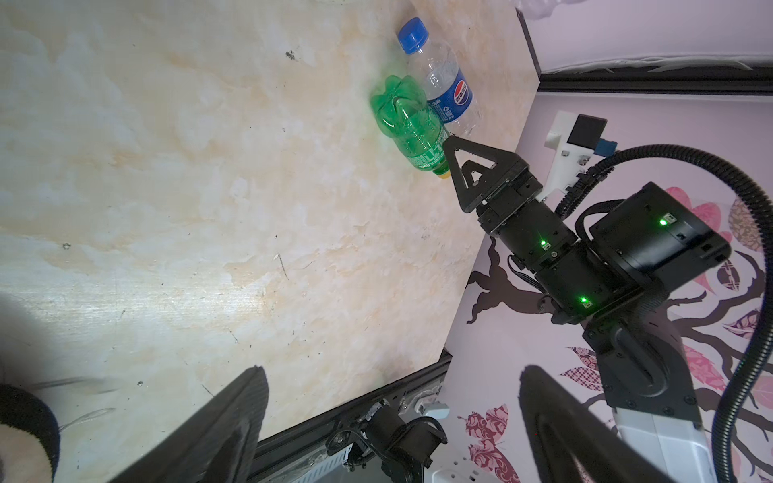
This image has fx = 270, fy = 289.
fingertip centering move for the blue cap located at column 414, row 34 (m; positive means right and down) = (0.03, -0.13)
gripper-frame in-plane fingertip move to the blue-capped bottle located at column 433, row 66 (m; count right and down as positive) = (0.05, -0.11)
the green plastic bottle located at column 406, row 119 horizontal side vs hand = right
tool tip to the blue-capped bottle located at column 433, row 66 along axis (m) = 0.30
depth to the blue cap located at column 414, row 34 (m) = 0.29
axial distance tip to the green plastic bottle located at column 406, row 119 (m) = 0.25
